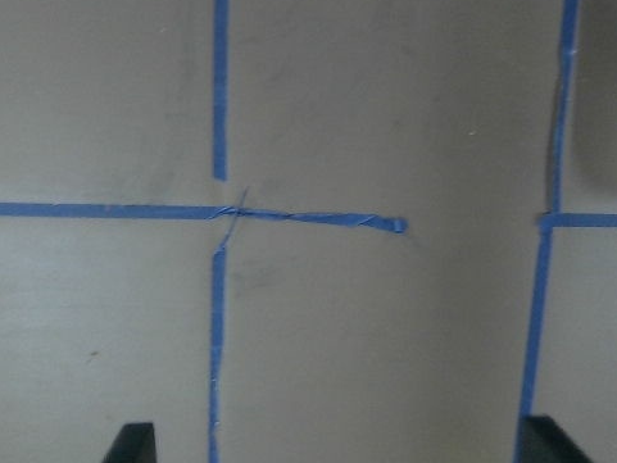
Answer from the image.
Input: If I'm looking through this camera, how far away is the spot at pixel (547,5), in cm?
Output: around 40.6 cm
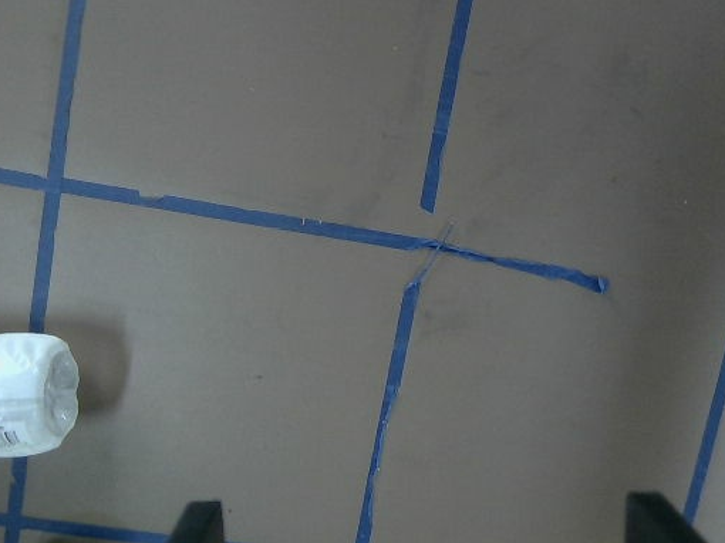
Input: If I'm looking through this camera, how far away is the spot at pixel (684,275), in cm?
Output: around 46.0 cm
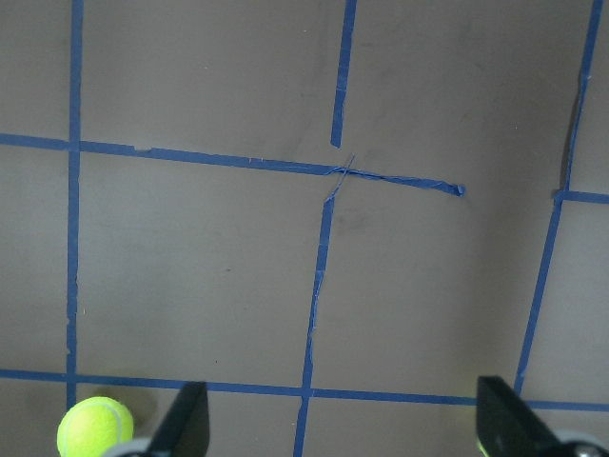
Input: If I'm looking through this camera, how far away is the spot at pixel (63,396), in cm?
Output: around 45.4 cm
